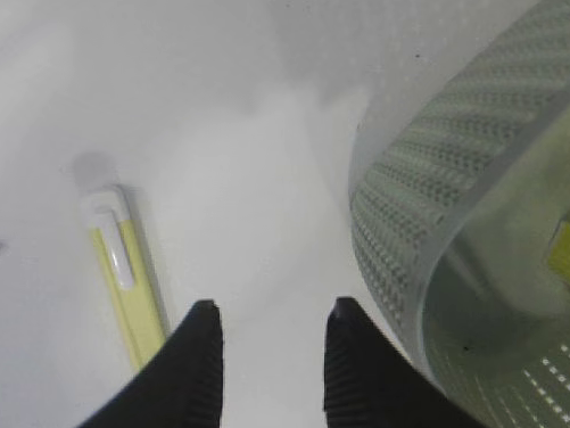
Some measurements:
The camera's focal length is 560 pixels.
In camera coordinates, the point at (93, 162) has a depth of 202 mm.
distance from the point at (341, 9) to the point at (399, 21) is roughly 24 mm
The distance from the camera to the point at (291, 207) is 224 mm.
